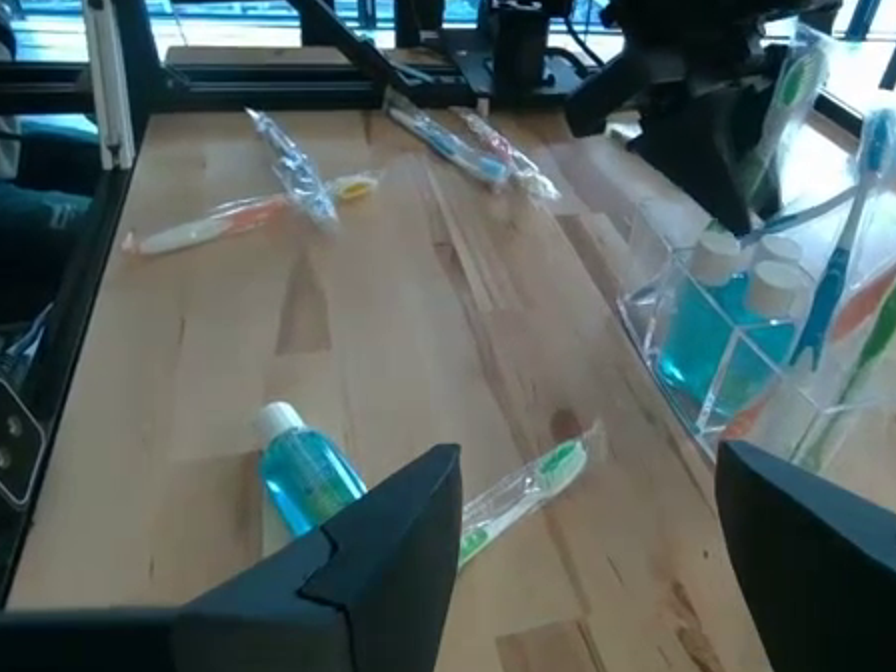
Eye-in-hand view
> Up or down from the gripper's aim in the wrist cam: how far to the toothbrush at (883, 123)?
[a] down 5cm
[b] up 5cm
b
> Would you say the toothbrush at (883, 123) is left or right of the gripper?
[a] left
[b] right
b
> How far ahead of your fingertips is the toothbrush at (883, 123), counting only the way the gripper faces?
[a] 21cm
[b] 40cm
a
